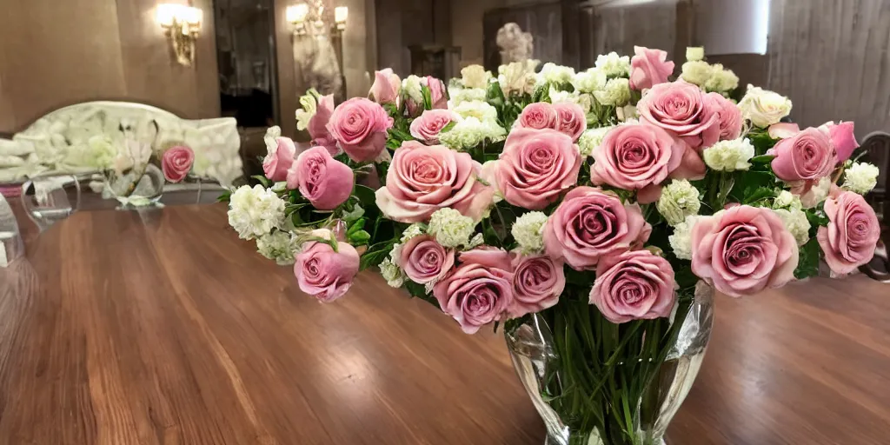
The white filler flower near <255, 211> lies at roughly 32 inches from the camera.
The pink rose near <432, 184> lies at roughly 29 inches from the camera.
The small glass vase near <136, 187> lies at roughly 103 inches from the camera.
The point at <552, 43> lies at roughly 145 inches from the camera.
